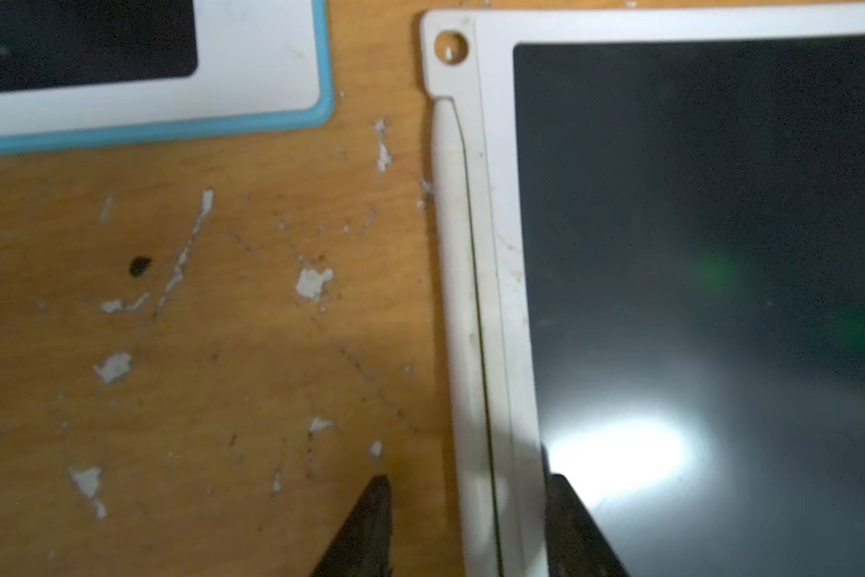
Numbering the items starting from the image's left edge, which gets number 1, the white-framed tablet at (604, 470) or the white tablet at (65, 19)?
the white tablet
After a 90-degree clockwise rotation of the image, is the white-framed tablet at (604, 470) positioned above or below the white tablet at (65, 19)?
below
